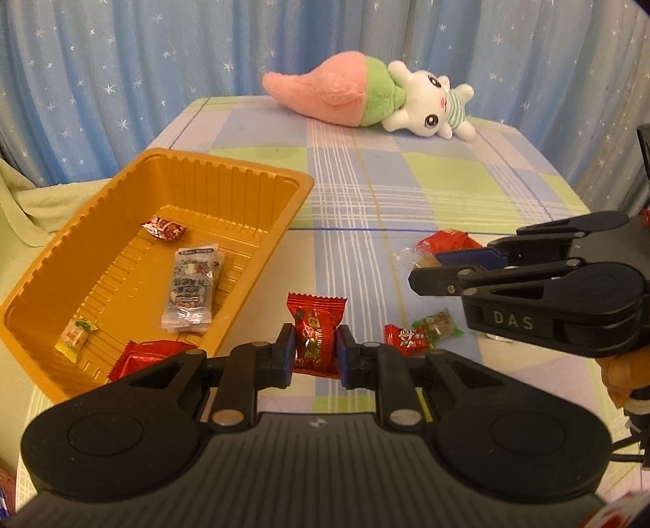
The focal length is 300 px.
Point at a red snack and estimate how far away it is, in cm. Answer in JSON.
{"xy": [317, 316], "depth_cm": 15.6}
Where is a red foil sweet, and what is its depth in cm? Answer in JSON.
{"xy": [450, 239], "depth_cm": 29.1}
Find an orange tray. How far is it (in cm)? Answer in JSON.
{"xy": [102, 270], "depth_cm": 26.2}
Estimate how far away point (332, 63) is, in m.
0.425
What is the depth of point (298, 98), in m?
0.472
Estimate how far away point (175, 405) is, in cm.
6.1
